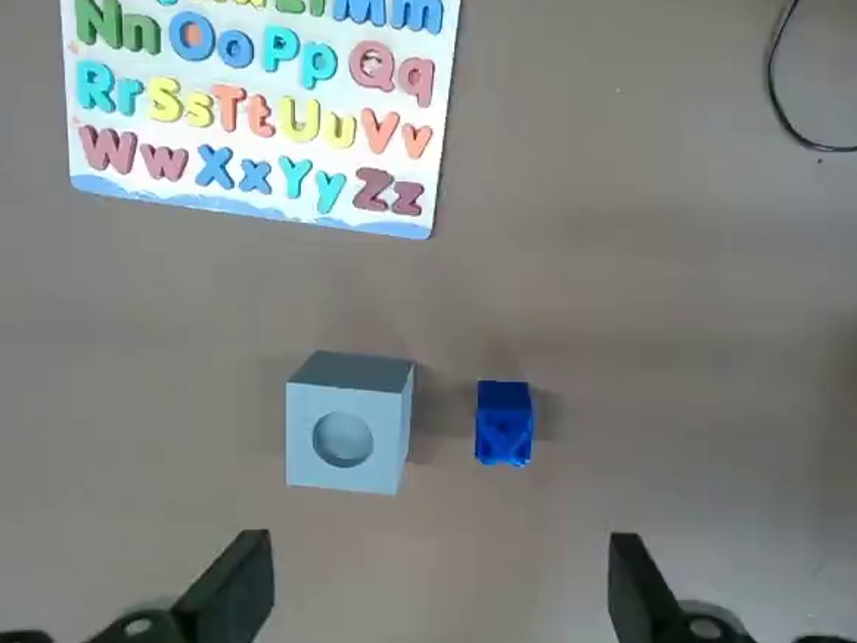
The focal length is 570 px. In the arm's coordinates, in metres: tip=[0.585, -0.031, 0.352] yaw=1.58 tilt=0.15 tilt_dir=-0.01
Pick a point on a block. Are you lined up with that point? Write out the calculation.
Block: pixel (348, 401)
Where the gripper would land: (472, 300)
Offset right in the picture ≈ -0.095 m
Offset up in the picture ≈ -0.066 m
Picture right, in the arm's axes = (cos(yaw), sin(yaw)) = (cos(1.58), sin(1.58)) = (-0.009, 1.000)
Picture up, in the arm's axes = (-sin(yaw), cos(yaw)) = (-1.000, -0.009)
Move = offset right × picture right + offset up × picture up = -0.095 × (-0.009, 1.000) + (-0.066) × (-1.000, -0.009) = (0.067, -0.094) m
Target = tip + move = (0.585, -0.031) + (0.067, -0.094) = (0.652, -0.125) m
Length of the move = √(0.067² + (-0.094)²) = 0.115 m
Lined up (within 0.02 m)? 0.115 ≥ 0.02, so no
